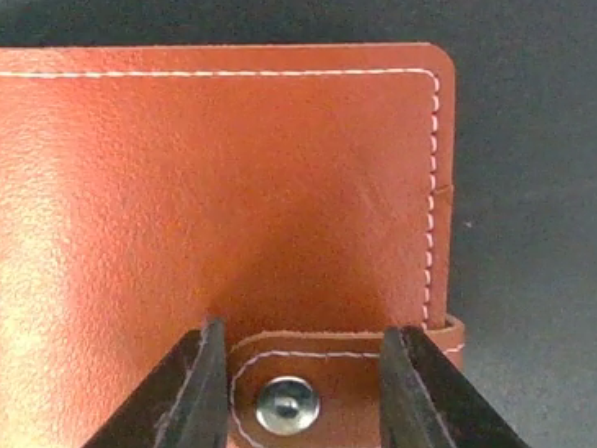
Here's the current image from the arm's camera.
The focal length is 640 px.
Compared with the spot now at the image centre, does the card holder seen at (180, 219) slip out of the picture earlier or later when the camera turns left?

later

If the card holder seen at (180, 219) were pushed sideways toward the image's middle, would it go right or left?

right

